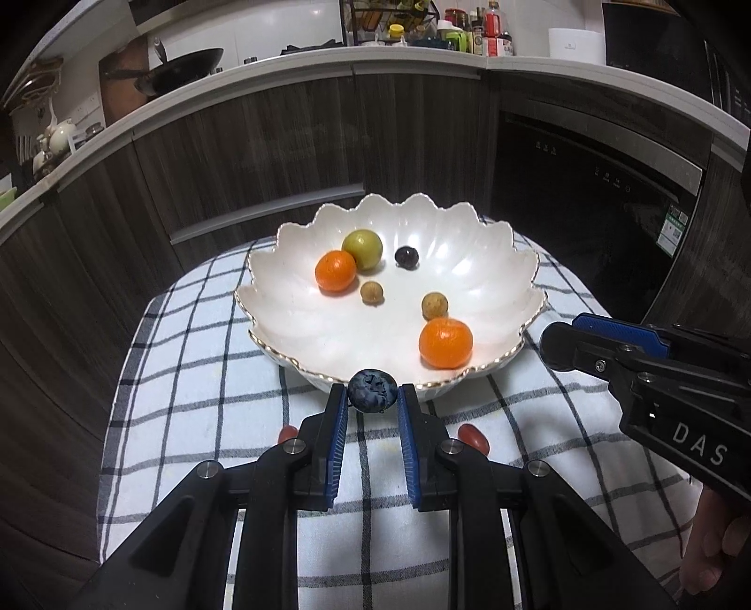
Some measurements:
[request] Which is further off, the red cherry tomato at <470, 435> or the blueberry at <371, 390>?
[reply] the red cherry tomato
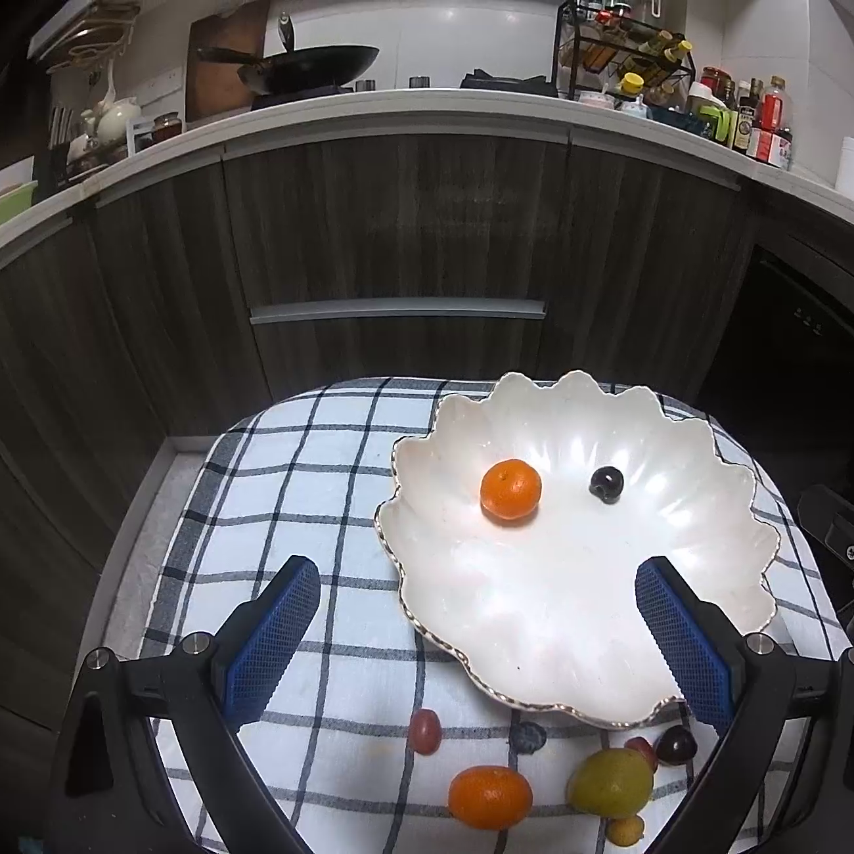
[request] Which is further off, the white bowl at <535, 603> or the blue-checked cloth at <297, 478>?
[reply] the blue-checked cloth
